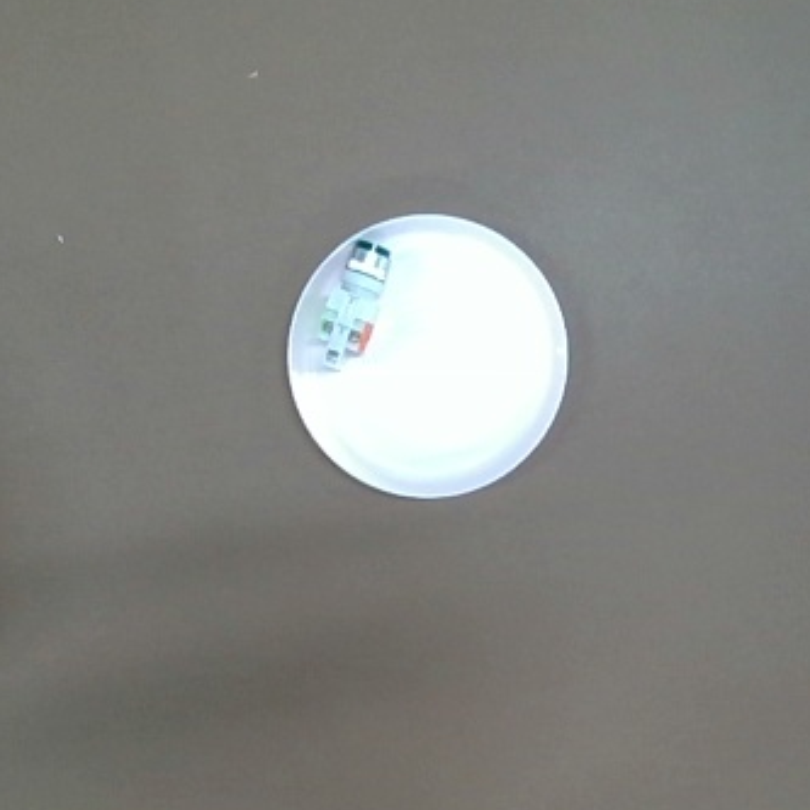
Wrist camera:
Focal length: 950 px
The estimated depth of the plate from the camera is 63.2 centimetres.
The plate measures 18.4 centimetres across.
